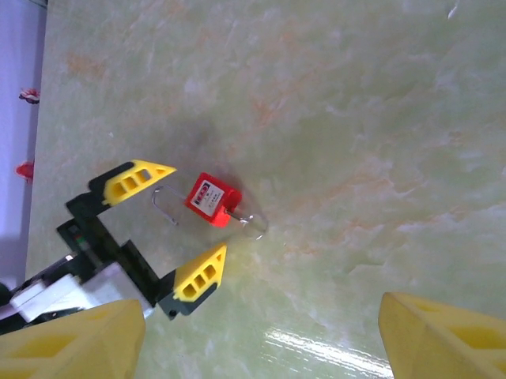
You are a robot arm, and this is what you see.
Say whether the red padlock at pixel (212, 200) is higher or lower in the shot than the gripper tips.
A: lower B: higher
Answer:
B
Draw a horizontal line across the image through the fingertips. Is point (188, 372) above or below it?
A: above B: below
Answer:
B
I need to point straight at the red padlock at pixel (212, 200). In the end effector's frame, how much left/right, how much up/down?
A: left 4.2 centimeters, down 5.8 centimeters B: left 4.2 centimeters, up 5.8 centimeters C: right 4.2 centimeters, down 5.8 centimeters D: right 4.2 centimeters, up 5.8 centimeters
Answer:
A
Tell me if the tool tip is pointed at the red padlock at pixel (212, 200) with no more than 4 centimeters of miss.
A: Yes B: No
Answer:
B
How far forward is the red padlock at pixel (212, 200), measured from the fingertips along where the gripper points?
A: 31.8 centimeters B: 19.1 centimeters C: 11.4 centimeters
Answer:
B
